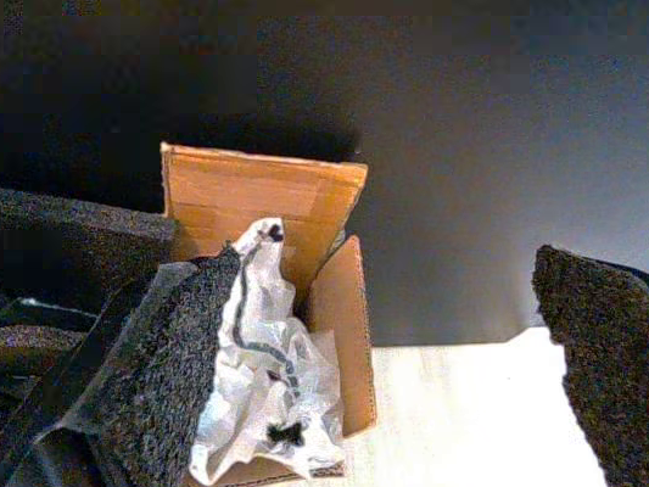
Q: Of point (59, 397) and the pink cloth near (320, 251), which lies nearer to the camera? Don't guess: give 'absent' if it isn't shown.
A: absent
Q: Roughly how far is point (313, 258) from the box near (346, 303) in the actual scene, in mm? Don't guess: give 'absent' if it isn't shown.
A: 55
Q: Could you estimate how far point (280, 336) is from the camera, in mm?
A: 380
